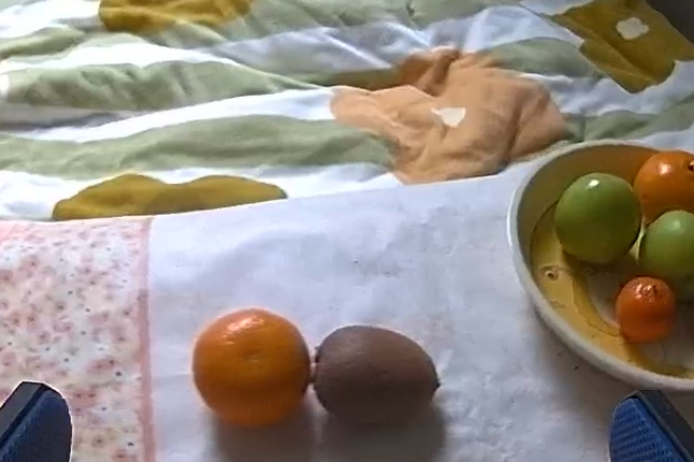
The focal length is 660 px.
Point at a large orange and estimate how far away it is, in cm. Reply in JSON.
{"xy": [252, 355], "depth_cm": 29.6}
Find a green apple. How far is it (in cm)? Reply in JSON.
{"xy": [599, 219], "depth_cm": 36.2}
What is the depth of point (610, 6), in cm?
95.2
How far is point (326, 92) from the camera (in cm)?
80.2
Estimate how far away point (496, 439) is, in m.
0.312
